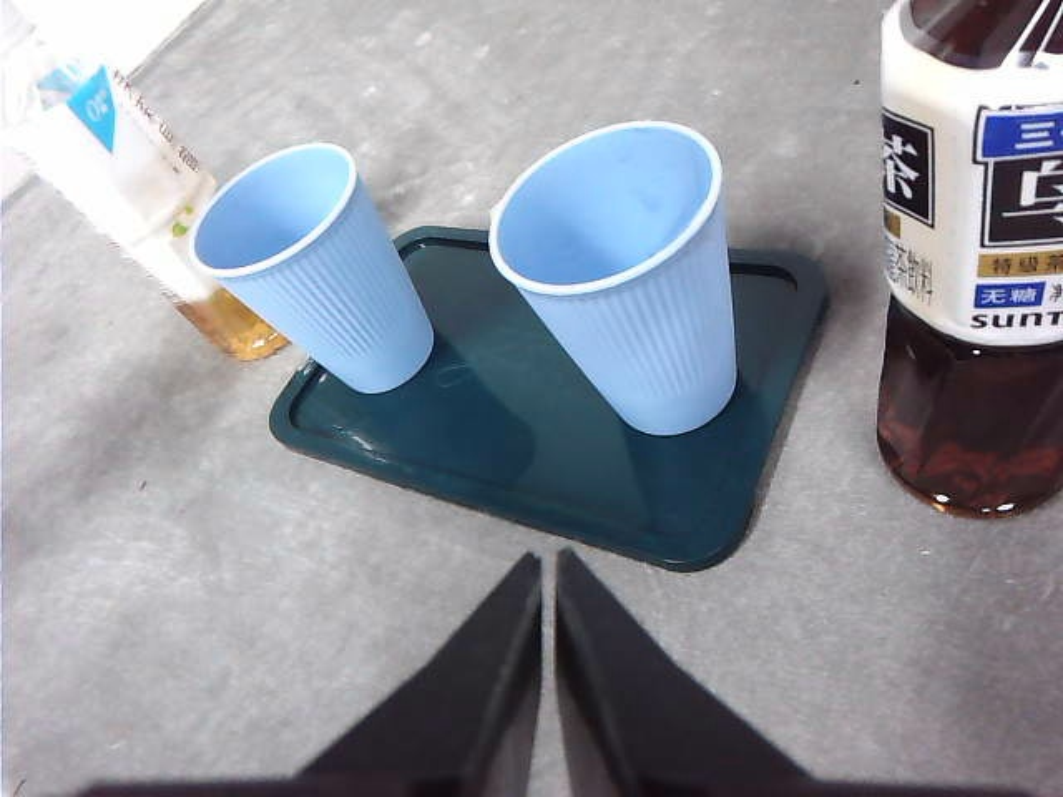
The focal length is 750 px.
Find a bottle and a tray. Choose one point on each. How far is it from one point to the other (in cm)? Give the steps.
Bottle: pixel (87, 132), depth ≈ 33.8 cm
Tray: pixel (500, 430), depth ≈ 34.9 cm
Gap in the image plane ≈ 23.0 cm
Depth gap = 34.9 - 33.8 = 1.1 cm
Distance = √(gap in the image plane² + depth gap²) = √(23.0² + 1.1²) = 23.0 cm
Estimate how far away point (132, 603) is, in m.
0.374
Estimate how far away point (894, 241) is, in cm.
18.7
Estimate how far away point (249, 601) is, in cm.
34.8
